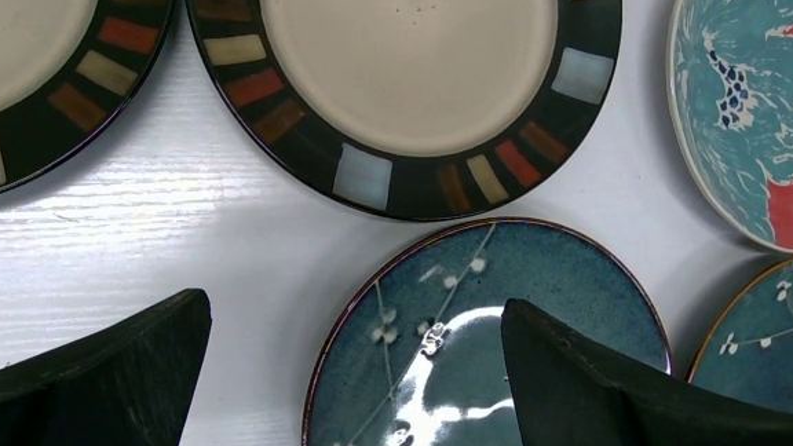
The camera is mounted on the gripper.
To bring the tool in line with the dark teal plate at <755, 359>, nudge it right.
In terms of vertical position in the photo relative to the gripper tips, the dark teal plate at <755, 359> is further down.
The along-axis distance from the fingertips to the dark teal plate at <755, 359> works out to 79 mm.
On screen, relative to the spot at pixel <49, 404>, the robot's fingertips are higher.
